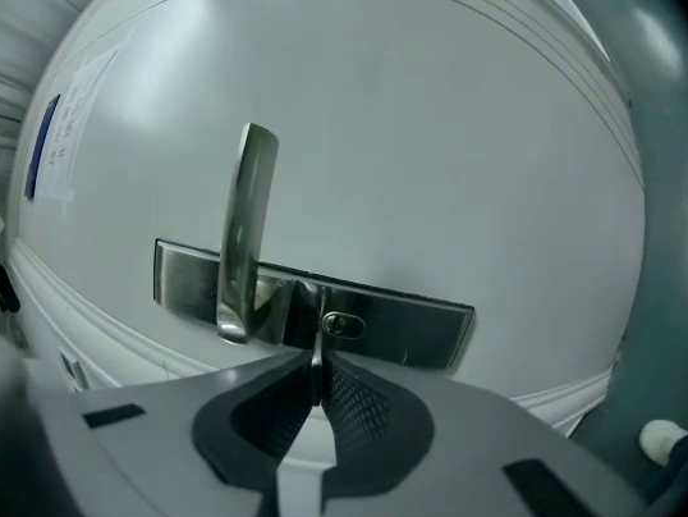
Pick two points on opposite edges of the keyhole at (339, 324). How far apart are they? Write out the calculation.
Real size ≈ 3.7 cm
Opposite edges: (322, 321), (363, 329)
Size in the image = √((363 − 322)² + (329 − 321)²) = 42 px
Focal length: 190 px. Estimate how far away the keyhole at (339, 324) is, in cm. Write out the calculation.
Distance = focal length × real size / size in the image = 190 × 3.7 / 42 = 16.7 cm
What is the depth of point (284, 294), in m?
0.157
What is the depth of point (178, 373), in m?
0.181
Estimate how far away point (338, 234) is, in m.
0.163
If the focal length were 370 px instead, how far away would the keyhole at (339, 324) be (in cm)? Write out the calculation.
Distance = focal length × real size / size in the image = 370 × 3.7 / 42 = 32.6 cm
